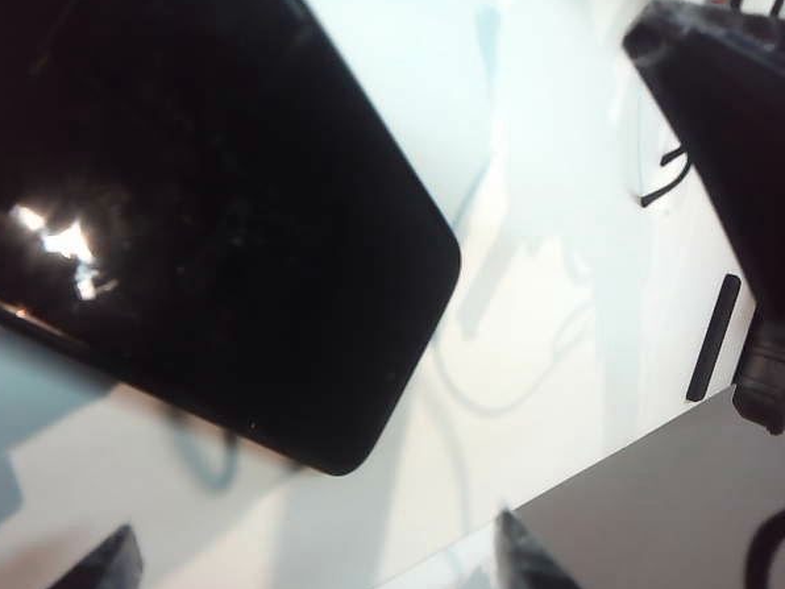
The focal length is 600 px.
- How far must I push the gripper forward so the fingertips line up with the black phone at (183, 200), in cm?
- 3.7 cm
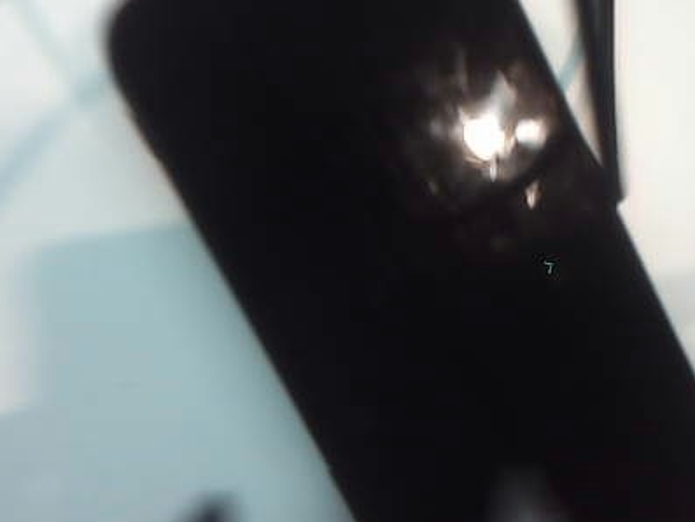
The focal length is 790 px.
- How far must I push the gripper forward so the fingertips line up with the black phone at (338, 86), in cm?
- 7.9 cm
